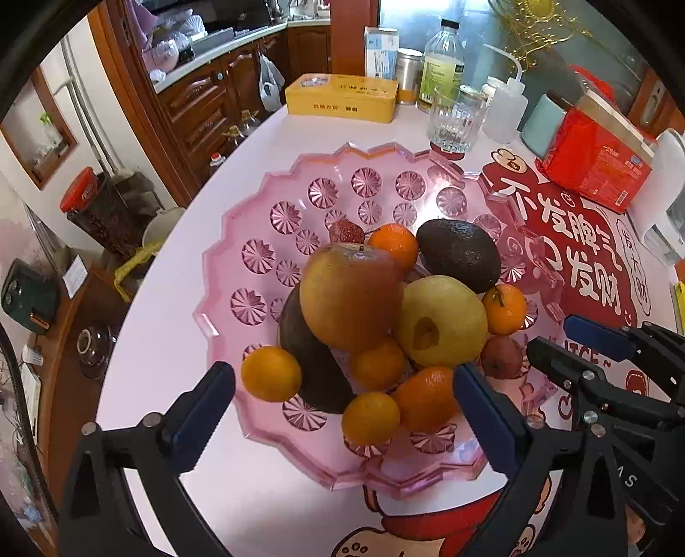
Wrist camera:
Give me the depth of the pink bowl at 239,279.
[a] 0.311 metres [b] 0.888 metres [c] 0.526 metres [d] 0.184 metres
[d]
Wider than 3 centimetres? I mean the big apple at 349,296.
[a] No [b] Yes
[b]
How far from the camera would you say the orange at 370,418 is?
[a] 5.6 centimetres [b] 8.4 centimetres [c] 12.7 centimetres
[c]
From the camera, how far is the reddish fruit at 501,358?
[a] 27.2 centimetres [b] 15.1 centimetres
[b]
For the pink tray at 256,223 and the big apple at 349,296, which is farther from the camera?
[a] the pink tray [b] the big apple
[a]
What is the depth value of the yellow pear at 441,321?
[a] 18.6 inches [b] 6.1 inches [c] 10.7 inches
[b]
